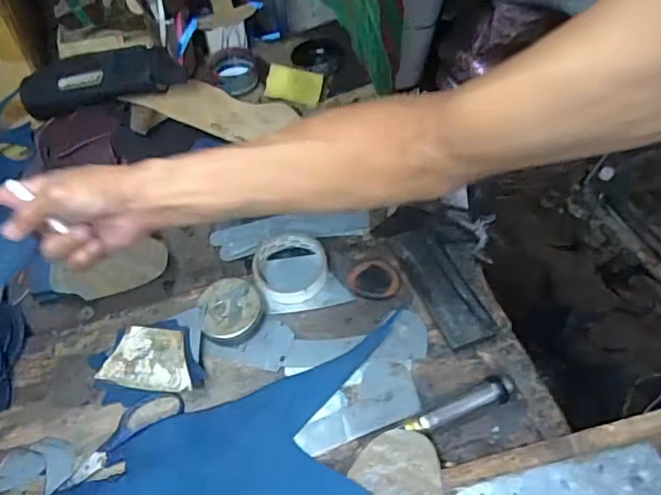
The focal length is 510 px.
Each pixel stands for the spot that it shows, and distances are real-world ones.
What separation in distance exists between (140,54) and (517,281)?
1274mm

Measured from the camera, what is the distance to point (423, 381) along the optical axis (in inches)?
20.46

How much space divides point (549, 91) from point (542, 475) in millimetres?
320

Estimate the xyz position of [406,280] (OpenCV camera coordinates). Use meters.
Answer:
(0.084, 0.038, 0.586)

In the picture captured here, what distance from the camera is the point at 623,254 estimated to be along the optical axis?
5.266 ft

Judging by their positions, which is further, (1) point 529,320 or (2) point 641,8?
(1) point 529,320

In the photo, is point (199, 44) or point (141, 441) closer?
point (141, 441)

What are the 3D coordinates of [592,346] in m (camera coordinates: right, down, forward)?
(0.717, 0.277, 1.469)

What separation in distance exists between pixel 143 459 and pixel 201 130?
43.9cm

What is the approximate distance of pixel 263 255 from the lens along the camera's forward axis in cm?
60.9

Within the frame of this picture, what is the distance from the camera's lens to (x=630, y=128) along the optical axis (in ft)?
0.948

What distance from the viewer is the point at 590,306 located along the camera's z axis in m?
1.537

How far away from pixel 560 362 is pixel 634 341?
210 mm

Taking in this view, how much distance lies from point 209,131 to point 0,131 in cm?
32.0

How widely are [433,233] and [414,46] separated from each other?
57.44 inches

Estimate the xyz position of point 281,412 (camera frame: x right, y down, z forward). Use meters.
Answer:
(-0.051, 0.169, 0.515)

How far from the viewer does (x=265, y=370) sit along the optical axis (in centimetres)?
54.0

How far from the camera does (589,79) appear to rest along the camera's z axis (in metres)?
0.273

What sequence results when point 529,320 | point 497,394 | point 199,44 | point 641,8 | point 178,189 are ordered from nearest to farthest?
point 641,8, point 178,189, point 497,394, point 199,44, point 529,320

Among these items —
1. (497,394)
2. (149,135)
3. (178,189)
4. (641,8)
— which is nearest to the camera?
(641,8)

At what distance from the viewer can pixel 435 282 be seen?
22.60 inches

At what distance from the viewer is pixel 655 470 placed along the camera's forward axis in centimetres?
43.2
